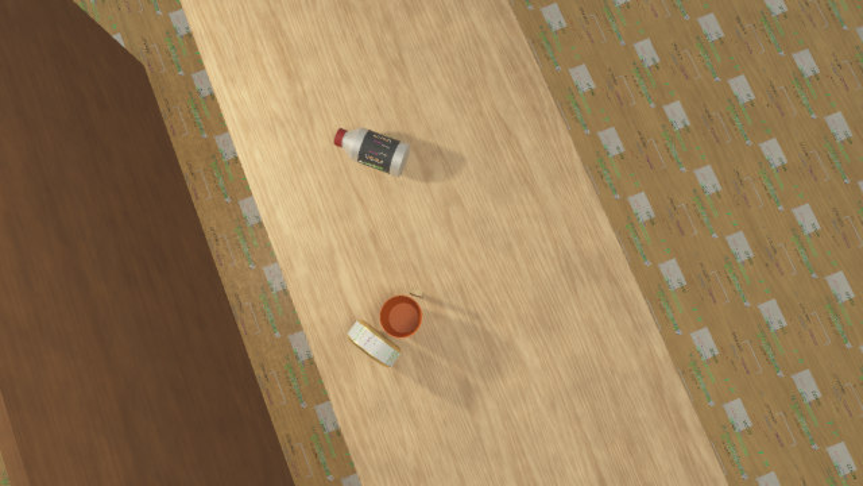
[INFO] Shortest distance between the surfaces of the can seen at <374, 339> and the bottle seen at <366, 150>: 9.4 inches
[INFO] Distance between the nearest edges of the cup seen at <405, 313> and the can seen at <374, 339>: 0.3 inches
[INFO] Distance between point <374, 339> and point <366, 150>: 11.9 inches
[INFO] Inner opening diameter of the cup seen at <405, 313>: 2.5 inches
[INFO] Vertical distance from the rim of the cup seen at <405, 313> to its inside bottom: 2.8 inches
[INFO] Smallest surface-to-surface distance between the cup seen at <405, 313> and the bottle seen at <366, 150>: 7.8 inches
